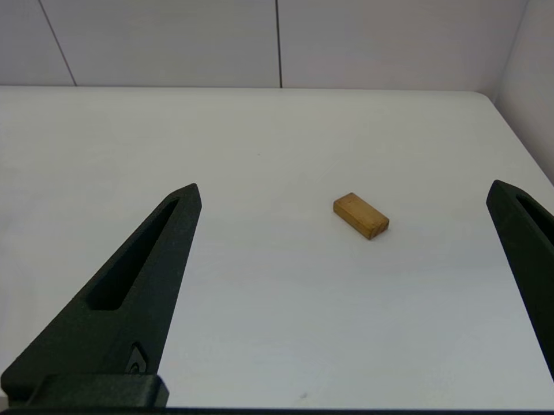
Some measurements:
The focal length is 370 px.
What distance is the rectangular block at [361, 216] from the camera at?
38.7cm
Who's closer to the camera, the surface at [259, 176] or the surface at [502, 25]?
the surface at [259, 176]
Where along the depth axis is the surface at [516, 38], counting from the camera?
56.3cm
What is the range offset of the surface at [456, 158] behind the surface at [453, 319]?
19.1cm
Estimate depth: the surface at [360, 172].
47.6cm
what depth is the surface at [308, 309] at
32.0cm
